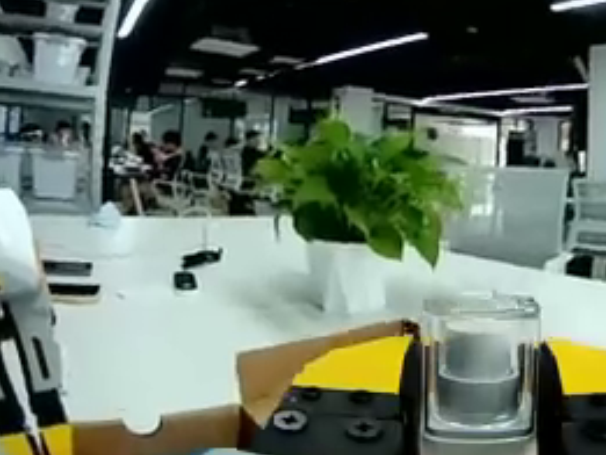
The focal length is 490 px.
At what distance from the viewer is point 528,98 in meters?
4.889

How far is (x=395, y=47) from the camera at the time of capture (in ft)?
17.209

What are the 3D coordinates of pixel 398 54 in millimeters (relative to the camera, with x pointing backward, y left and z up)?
(-5340, -1067, 2000)

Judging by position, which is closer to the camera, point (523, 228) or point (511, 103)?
point (523, 228)

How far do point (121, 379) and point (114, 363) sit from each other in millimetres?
47

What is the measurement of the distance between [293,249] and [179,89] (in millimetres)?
4825

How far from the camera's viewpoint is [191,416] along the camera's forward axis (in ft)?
1.079

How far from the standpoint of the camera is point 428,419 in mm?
104

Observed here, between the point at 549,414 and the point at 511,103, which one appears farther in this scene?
the point at 511,103

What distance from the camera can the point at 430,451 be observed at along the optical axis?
0.101m

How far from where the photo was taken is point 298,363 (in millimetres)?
373

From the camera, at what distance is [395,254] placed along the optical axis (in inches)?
30.25

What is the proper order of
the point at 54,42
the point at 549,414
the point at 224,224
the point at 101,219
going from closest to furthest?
the point at 549,414 < the point at 101,219 < the point at 224,224 < the point at 54,42

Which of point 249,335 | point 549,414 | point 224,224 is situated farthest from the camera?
point 224,224

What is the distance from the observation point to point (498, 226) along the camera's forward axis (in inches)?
75.90

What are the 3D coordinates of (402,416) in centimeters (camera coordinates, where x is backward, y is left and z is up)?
(-8.4, -1.6, -3.5)

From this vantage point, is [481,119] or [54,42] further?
[481,119]

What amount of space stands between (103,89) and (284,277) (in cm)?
158.4

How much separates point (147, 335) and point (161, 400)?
19.7cm

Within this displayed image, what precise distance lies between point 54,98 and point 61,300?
2.040 meters

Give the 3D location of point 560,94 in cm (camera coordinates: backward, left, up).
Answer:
(-476.3, -285.7, 146.0)

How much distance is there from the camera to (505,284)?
991mm

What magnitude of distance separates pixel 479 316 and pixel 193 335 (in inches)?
26.05
